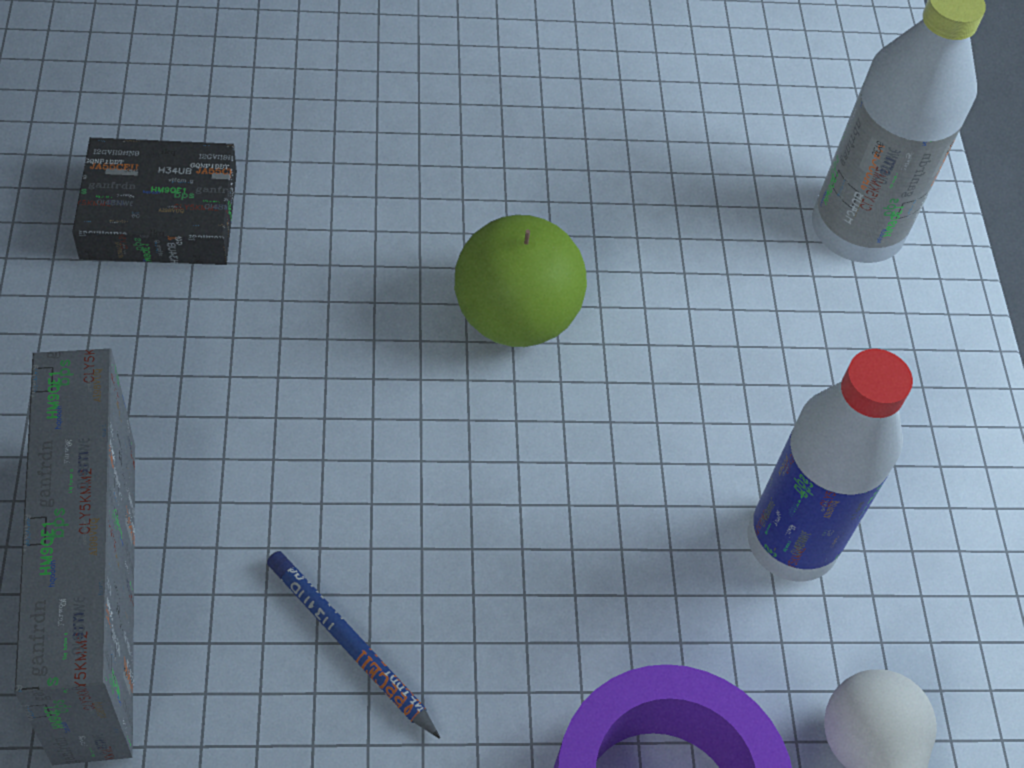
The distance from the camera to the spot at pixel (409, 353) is 86 centimeters.
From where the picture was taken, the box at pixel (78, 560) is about 67 centimeters away.
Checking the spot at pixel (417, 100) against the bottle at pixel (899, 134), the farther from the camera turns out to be the spot at pixel (417, 100).
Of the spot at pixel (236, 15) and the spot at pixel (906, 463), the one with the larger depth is the spot at pixel (236, 15).
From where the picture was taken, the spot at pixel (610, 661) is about 77 centimeters away.
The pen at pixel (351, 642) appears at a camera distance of 75 centimeters.
